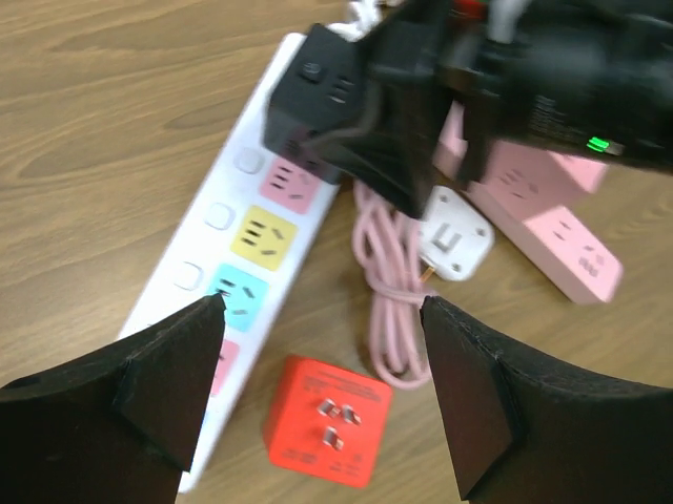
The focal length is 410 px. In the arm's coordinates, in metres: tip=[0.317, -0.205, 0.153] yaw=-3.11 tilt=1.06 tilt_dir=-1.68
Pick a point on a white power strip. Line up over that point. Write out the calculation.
White power strip: pixel (244, 236)
Spot straight below the gripper: (284, 312)
Offset right in the image ~ -0.029 m
Offset up in the image ~ 0.047 m
Image right, in the arm's axes = (cos(yaw), sin(yaw)) = (cos(-3.11), sin(-3.11)) = (-1.000, -0.032)
Image up, in the arm's axes = (-sin(yaw), cos(yaw)) = (0.032, -1.000)
Move = offset right * image right + offset up * image up = -0.029 * (-1.000, -0.032) + 0.047 * (0.032, -1.000) = (0.031, -0.046) m
Target = tip + move = (0.317, -0.205) + (0.031, -0.046) = (0.348, -0.251) m
Distance to move = sqrt(0.031**2 + (-0.046)**2) = 0.055 m
Lined up to begin with (within 0.02 m)? 0.055 >= 0.02, so no
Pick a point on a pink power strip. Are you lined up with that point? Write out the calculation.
Pink power strip: pixel (527, 191)
Spot straight below the gripper: (284, 312)
Offset right in the image ~ 0.161 m
Offset up in the image ~ 0.081 m
Image right, in the arm's axes = (cos(yaw), sin(yaw)) = (cos(-3.11), sin(-3.11)) = (-1.000, -0.032)
Image up, in the arm's axes = (-sin(yaw), cos(yaw)) = (0.032, -1.000)
Move = offset right * image right + offset up * image up = 0.161 * (-1.000, -0.032) + 0.081 * (0.032, -1.000) = (-0.158, -0.086) m
Target = tip + move = (0.317, -0.205) + (-0.158, -0.086) = (0.159, -0.291) m
Distance to move = sqrt((-0.158)**2 + (-0.086)**2) = 0.180 m
Lined up (within 0.02 m)? 0.180 >= 0.02, so no
